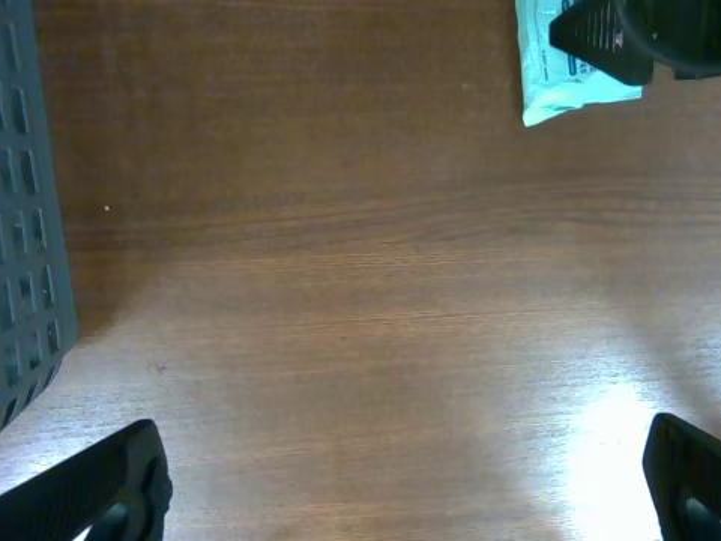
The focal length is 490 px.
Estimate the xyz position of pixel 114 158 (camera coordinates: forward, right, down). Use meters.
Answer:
(0.374, -0.178, -0.082)

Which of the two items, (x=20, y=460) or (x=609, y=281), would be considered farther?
(x=20, y=460)

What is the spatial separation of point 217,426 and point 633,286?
36.2cm

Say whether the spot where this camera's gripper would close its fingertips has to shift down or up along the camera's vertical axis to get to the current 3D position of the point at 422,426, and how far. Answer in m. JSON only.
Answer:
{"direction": "down", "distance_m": 0.097}

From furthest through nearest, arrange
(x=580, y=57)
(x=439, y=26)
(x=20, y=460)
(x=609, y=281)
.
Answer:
(x=20, y=460)
(x=609, y=281)
(x=439, y=26)
(x=580, y=57)

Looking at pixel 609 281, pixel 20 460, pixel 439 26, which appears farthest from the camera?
pixel 20 460

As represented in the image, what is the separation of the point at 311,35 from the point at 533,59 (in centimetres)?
16.2

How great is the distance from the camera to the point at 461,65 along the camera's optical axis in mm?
359

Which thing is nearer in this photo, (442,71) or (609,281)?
(442,71)

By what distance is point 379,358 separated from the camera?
1.306 ft

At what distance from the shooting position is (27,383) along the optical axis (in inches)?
12.89

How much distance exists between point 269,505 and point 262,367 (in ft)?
0.407

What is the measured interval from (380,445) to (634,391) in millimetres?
225

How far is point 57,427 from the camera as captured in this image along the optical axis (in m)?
0.411

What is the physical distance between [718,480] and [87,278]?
41.4cm

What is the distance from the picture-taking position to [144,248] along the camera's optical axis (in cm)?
38.5

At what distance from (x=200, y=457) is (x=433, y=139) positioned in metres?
0.319

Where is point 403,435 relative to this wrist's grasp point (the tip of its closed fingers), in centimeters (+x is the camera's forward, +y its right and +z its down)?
(31.5, 2.8, 10.5)

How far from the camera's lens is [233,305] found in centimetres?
39.2

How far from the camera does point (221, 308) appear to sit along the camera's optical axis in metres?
0.393

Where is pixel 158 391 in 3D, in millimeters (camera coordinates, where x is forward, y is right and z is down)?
(405, -160, 97)

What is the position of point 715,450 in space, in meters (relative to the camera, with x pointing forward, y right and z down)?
(0.071, 0.056, 0.028)

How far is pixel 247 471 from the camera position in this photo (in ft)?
1.365

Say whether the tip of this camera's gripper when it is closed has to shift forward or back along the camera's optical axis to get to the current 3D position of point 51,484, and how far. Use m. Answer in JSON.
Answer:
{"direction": "back", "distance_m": 0.022}

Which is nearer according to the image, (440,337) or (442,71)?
(442,71)

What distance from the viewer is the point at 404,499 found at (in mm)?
420

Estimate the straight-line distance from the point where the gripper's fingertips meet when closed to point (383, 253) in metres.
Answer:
0.293
